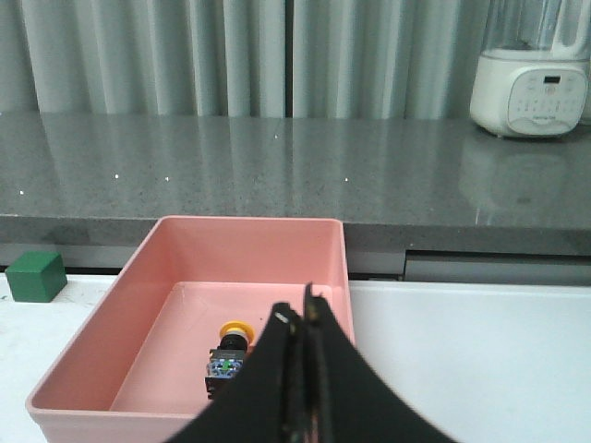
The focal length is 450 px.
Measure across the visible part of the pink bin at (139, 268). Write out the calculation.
Physical size ≈ 35.9 cm
Edge pixels: (28, 398), (343, 235)
Apparent size = √((343 − 28)² + (398 − 235)²) = 355 px
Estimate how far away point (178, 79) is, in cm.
118.6
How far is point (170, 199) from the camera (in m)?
0.681
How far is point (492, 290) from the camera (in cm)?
63.3
